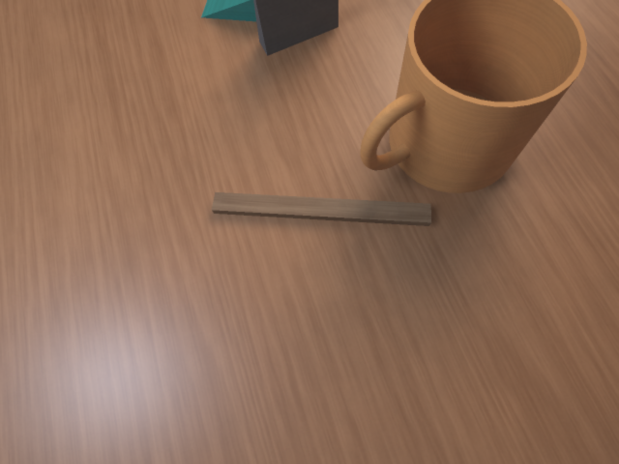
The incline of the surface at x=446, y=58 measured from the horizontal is 90°.
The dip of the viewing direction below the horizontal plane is 68°.
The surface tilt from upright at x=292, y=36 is 0°.
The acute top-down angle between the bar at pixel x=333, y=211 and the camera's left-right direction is 5°.
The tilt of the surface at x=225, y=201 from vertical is 90°.
